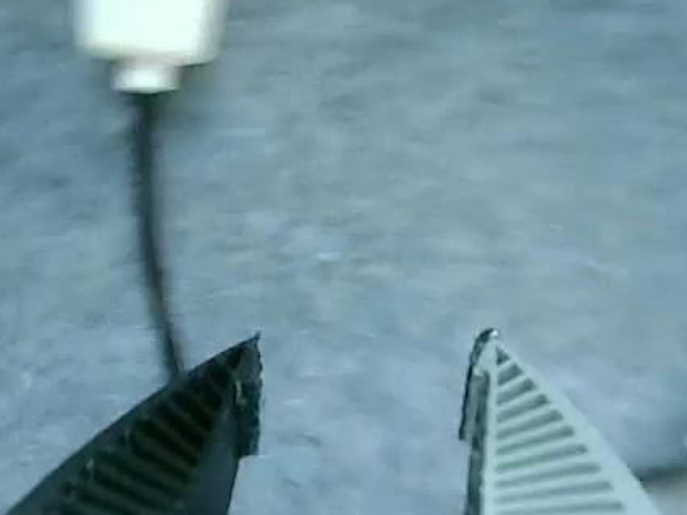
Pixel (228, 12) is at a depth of 20.2 cm.
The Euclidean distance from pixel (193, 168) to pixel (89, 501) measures 13.2 cm.
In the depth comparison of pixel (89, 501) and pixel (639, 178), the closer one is pixel (89, 501).
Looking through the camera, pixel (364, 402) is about 21.2 cm away.
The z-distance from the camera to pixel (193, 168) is 20.9 cm.
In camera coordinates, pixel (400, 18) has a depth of 19.7 cm.
